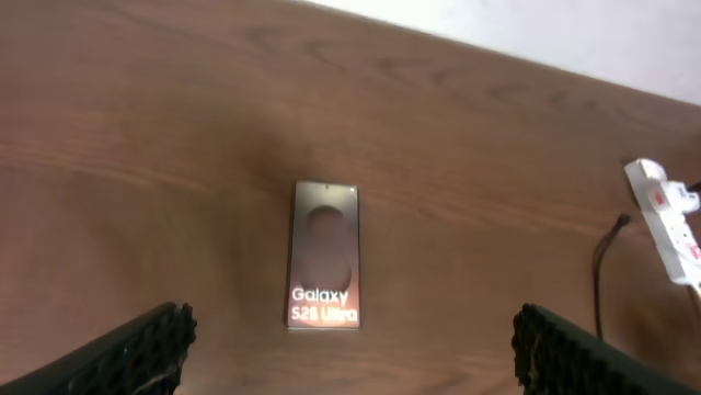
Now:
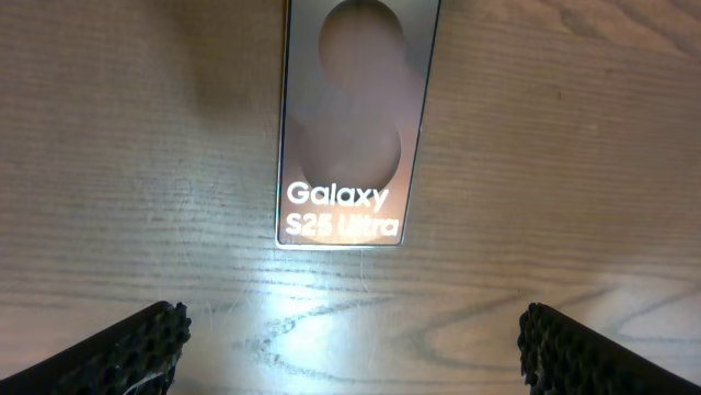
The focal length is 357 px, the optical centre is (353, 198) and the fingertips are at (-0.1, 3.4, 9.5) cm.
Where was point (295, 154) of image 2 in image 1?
[296, 273]
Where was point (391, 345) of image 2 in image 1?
out of view
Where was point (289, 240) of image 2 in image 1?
[293, 324]
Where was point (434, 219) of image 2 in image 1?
[378, 316]
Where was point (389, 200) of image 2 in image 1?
[349, 298]
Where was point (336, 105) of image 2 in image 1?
[315, 249]
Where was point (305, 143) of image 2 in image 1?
[301, 267]
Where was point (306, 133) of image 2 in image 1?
[301, 262]
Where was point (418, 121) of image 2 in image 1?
[358, 257]
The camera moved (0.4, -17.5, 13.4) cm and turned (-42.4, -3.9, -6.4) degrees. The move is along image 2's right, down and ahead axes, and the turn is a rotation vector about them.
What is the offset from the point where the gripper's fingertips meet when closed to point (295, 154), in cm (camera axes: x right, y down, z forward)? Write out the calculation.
Same point in image 1: (296, 273)
Lens distortion: small
Without the rotation = (296, 273) rotated by (42.4, 3.9, 6.4) degrees = (323, -18)
Disparity in y = -18 - 154 = -172 px
Pixels from centre = -18 - 198 = -216 px
Depth = (focal length * move down - pixels from centre * move ahead) / disparity = (357 * (-17.5) - (-216) * 13.4) / (-172) = (-6247.5 - (-2894.4)) / (-172) = -3353.1 / (-172) = 19.5 cm
Right of the camera = (x - centre x) * depth / focal length = (295 - 353) * 19.5 / 357 = -3.2 cm
Down from the camera = (y - centre y) * depth / focal length = (154 - 198) * 19.5 / 357 = -2.4 cm
Offset = (right, down, depth) - fingertips = (-3.2, -2.4, 19.5) - (-0.1, 3.4, 9.5) = (-3.1, -5.8, 10.0) cm
Would closing now pinch that exact spot? no
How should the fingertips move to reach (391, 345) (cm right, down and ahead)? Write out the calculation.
Same point in image 1: out of view, so can't triangulate
Depth by eye ≈ 26.0 cm
Right of the camera = (x - centre x) * depth / focal length = (391 - 353) * 26.0 / 357 = 2.8 cm
Down from the camera = (y - centre y) * depth / focal length = (345 - 198) * 26.0 / 357 = 10.7 cm
Offset = (right, down, depth) - fingertips = (2.8, 10.7, 26.0) - (-0.1, 3.4, 9.5) = (2.9, 7.3, 16.5) cm
Would closing now pinch that exact spot? no
